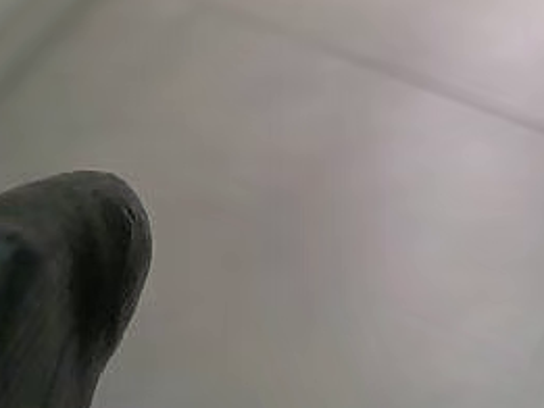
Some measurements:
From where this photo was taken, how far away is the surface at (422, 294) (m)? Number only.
0.828
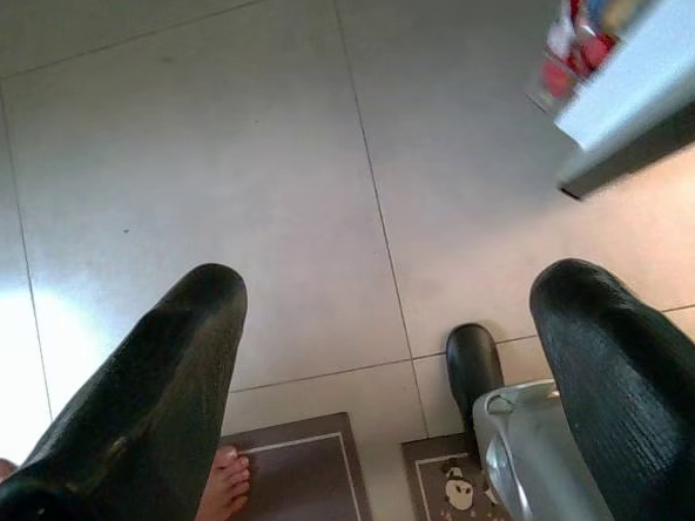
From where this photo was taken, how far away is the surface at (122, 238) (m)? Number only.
0.720
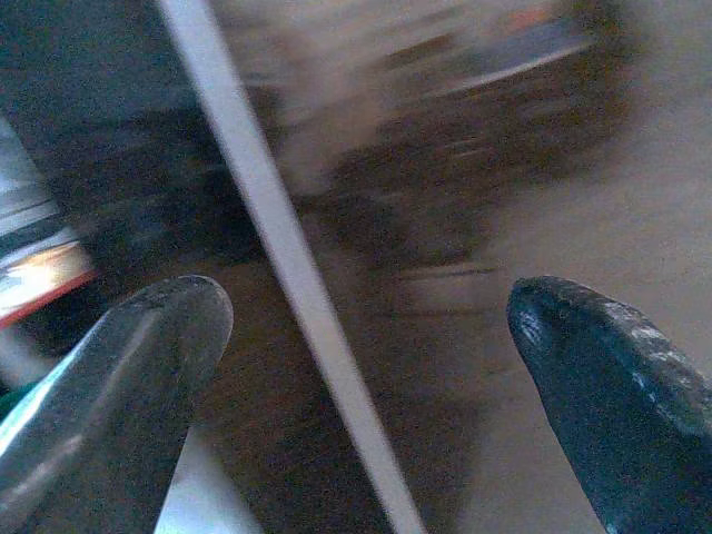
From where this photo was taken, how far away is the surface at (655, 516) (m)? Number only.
0.061
